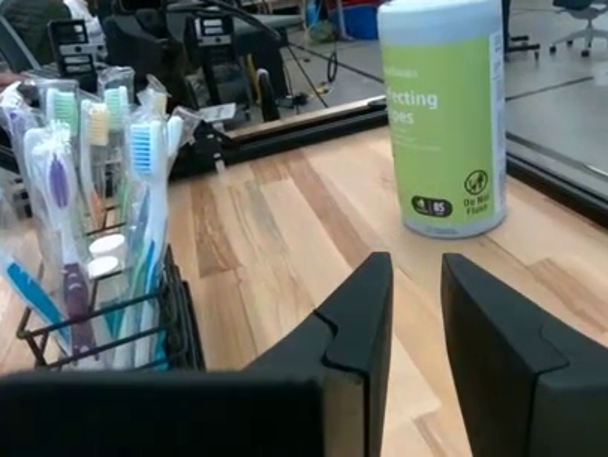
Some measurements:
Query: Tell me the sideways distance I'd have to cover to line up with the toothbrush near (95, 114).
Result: 19.3 cm to the left
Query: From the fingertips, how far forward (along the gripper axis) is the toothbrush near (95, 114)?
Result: 22.0 cm
